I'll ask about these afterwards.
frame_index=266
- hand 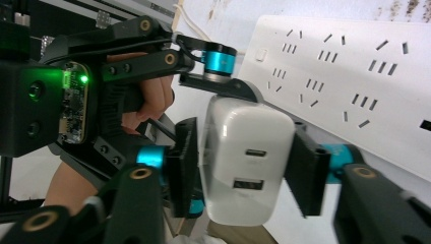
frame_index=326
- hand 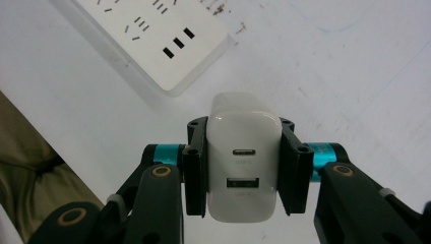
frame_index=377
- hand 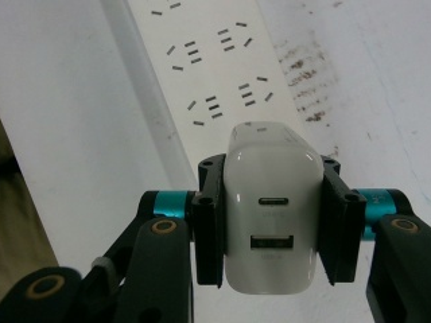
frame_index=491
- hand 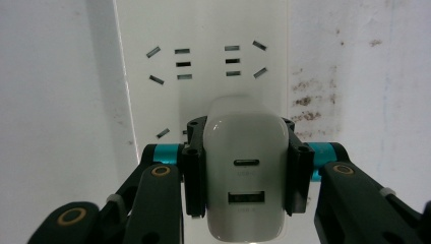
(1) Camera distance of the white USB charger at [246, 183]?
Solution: approx. 80mm
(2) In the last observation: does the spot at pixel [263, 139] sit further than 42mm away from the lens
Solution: yes
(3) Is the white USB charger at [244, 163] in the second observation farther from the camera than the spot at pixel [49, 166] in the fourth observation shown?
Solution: no
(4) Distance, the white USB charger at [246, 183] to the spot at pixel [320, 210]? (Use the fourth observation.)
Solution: approx. 25mm
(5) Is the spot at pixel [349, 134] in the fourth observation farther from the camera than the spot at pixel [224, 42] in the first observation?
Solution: no
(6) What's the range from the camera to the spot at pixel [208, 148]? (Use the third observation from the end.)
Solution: approx. 87mm
